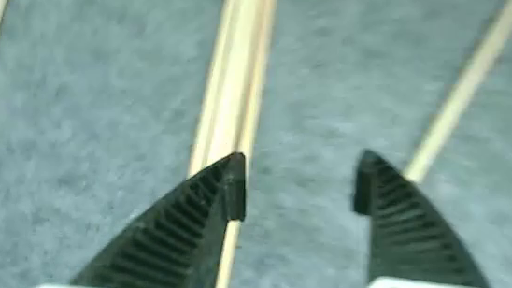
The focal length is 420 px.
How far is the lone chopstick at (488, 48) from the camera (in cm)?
22.9
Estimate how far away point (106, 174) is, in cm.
19.9
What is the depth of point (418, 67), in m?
0.21
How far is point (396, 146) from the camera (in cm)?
20.7
